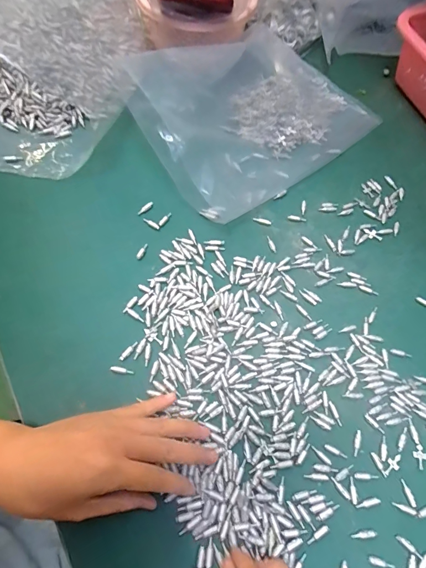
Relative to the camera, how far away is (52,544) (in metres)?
0.37

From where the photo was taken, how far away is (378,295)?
0.39m

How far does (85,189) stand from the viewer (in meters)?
0.41

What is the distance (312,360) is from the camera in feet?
1.15

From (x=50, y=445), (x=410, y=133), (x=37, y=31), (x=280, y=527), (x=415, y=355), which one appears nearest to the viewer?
(x=50, y=445)

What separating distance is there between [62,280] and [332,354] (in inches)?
10.61

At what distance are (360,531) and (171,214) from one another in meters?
0.33

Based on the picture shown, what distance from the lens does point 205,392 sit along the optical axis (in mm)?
330

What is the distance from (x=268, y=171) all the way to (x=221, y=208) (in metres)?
0.09

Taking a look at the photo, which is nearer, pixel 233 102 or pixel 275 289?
pixel 275 289

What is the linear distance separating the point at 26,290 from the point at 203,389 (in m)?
0.19

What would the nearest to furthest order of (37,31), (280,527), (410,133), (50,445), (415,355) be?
1. (50,445)
2. (280,527)
3. (415,355)
4. (37,31)
5. (410,133)

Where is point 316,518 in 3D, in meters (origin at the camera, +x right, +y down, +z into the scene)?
(0.080, 0.181, 0.292)

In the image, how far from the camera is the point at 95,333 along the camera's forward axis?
1.144ft

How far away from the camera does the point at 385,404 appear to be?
337mm

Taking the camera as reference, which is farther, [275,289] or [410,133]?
[410,133]

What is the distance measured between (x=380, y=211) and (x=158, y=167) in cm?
26.1

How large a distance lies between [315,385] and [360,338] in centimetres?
6.8

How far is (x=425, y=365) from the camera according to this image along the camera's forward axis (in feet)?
1.18

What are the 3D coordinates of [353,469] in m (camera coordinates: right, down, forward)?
(0.116, 0.152, 0.311)

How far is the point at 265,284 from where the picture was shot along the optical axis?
0.38 m

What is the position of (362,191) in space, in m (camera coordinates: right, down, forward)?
(0.177, -0.109, 0.449)
